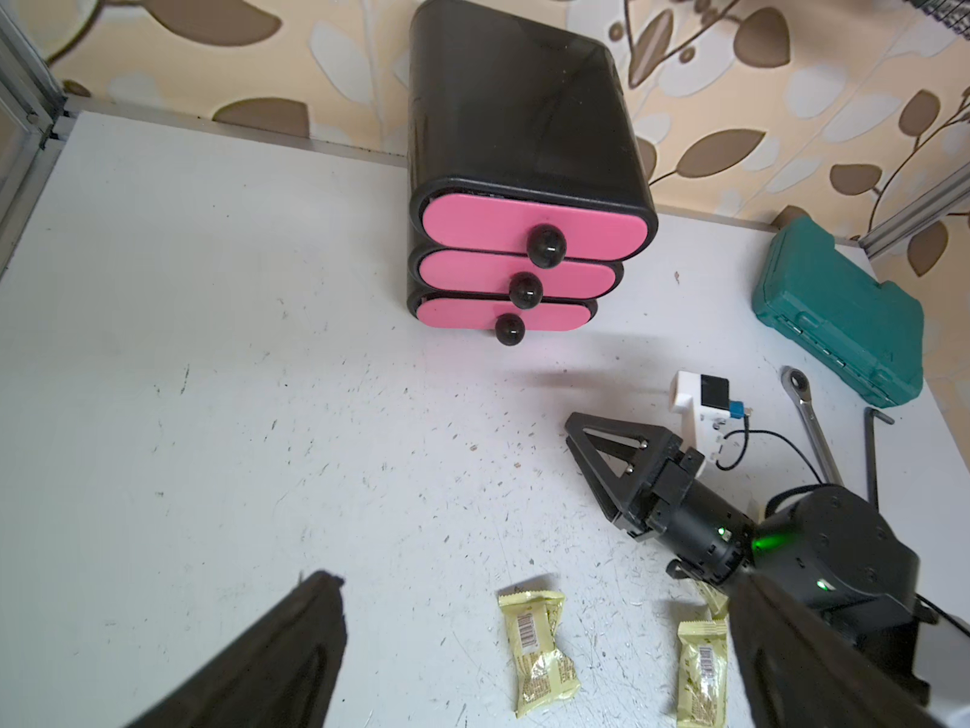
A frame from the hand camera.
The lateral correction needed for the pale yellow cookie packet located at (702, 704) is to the right.
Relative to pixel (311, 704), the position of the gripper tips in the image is higher.
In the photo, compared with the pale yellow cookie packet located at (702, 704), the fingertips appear higher.
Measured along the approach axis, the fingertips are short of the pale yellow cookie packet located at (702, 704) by 0.121 metres.
